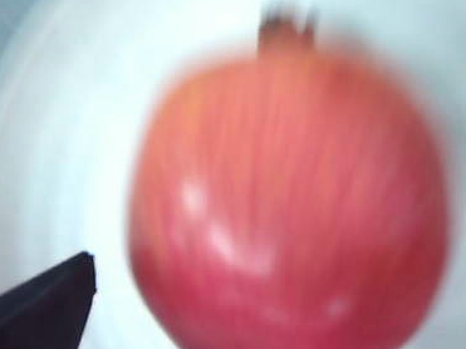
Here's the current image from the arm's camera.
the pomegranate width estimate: 74 millimeters
